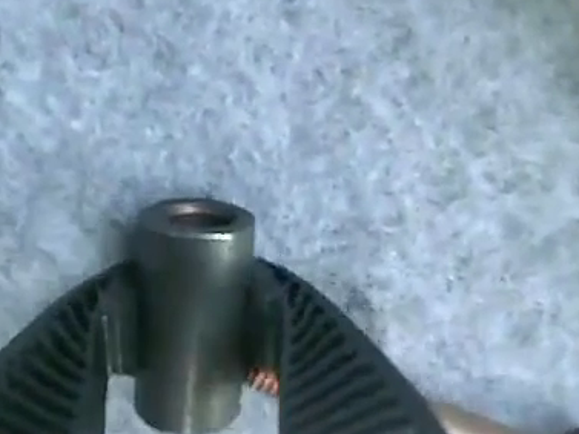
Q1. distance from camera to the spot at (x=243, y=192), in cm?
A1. 11.6 centimetres from the camera.

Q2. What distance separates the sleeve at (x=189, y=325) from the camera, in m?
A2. The depth is 0.107 metres.

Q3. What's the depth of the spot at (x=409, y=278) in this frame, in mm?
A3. The spot at (x=409, y=278) sits about 126 millimetres away.

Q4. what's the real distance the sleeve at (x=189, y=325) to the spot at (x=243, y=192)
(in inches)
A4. About 0.9 inches.

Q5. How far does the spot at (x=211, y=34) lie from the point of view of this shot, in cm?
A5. Maybe 10.6 centimetres.

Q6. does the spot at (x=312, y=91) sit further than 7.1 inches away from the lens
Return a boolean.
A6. False

